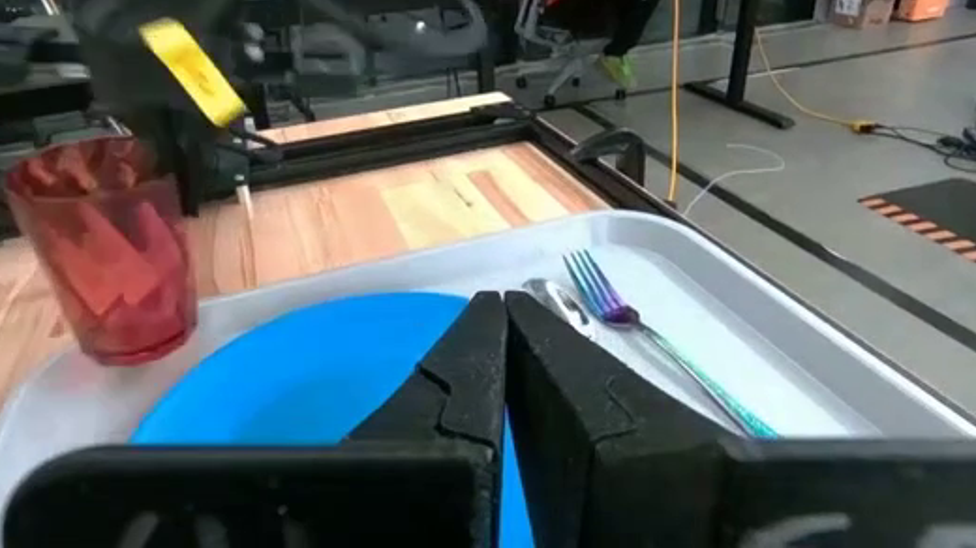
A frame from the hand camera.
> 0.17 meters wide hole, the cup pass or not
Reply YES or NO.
YES
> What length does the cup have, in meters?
0.133 meters
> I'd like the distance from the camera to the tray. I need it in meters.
0.344 meters
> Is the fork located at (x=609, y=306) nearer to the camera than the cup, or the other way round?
the cup
